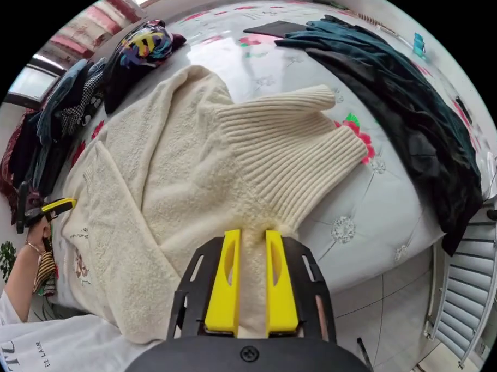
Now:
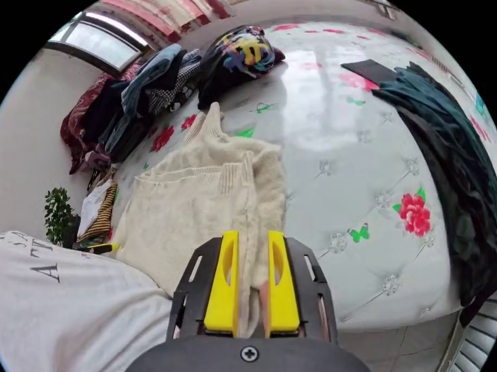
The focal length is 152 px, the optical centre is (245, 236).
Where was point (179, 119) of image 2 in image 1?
[90, 130]
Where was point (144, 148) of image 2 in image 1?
[66, 170]
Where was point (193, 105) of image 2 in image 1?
[101, 113]
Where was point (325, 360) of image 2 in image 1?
on the gripper
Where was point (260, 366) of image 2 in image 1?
on the gripper
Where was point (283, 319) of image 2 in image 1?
on the gripper
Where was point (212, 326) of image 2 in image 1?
on the gripper
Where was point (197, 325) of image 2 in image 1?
on the gripper
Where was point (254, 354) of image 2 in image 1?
on the gripper
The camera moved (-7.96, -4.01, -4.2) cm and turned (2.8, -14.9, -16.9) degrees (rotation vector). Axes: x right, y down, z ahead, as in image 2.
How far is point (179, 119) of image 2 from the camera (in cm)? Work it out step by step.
Match in image 1: (90, 130)
Lens distortion: too large to triangulate
Depth ≈ 51.0 cm
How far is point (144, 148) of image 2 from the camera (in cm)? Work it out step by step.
Match in image 1: (66, 170)
Lens distortion: too large to triangulate
Depth ≈ 60.2 cm
